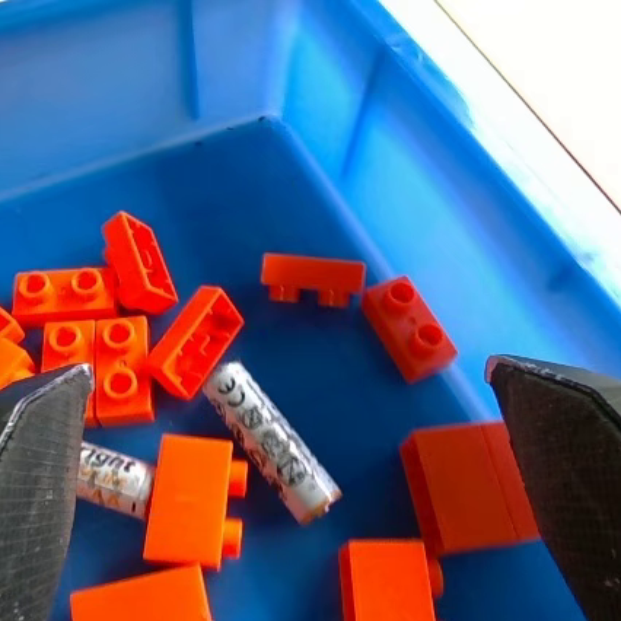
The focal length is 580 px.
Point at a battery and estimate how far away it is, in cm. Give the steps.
Position in the image: (273, 442)
Edges: (215, 368), (324, 513)
Size in the image = √((324 - 215)² + (513 - 368)²) = 181 px
Physical size ≈ 4.6 cm
Distance = focal length · physical size / size in the image = 580 · 4.6 / 181 = 14.7 cm
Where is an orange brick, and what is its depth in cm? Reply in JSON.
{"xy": [188, 500], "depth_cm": 13.9}
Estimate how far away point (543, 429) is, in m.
0.085
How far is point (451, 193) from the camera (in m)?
0.142
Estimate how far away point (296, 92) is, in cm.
19.7
